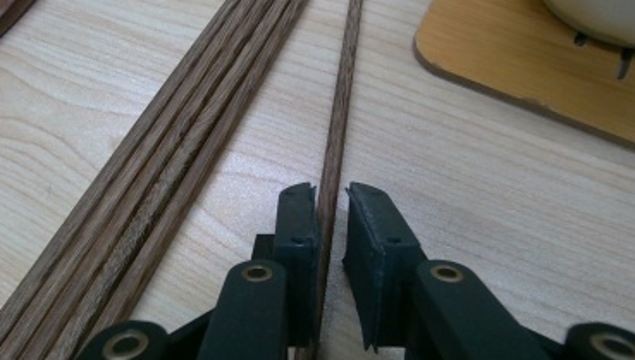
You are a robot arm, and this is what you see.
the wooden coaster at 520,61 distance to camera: 134 millimeters
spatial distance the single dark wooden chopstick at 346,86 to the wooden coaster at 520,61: 61 millimeters
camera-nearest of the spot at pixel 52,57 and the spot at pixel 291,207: the spot at pixel 291,207
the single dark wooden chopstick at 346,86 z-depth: 133 millimeters
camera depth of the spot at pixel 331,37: 142 millimeters
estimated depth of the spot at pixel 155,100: 129 millimeters
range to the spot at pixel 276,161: 125 millimeters
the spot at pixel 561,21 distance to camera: 139 millimeters
